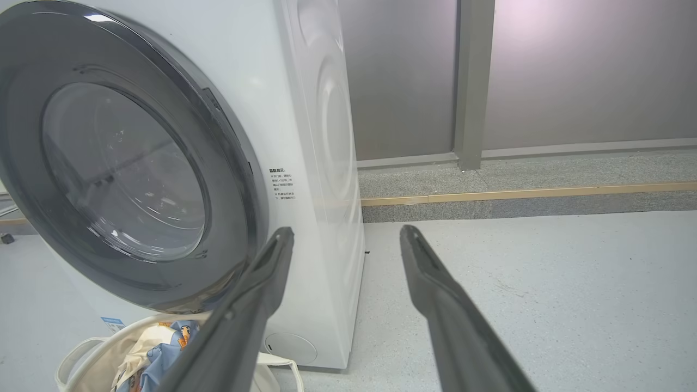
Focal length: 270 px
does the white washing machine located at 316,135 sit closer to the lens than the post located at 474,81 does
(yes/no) yes
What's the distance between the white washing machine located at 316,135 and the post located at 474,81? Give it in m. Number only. 0.974
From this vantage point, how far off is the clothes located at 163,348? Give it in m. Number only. 0.449
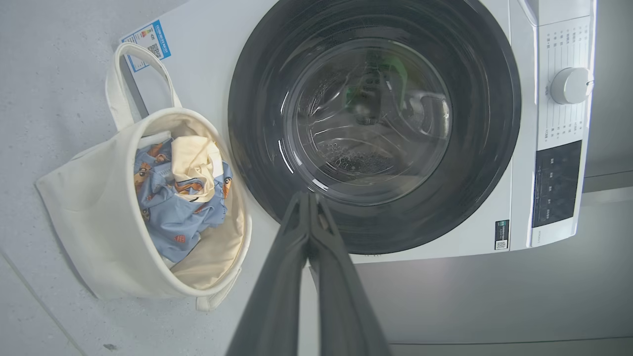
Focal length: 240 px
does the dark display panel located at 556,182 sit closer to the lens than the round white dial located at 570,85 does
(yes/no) no
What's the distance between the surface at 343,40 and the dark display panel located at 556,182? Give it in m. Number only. 0.520
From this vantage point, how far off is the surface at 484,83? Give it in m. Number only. 0.378
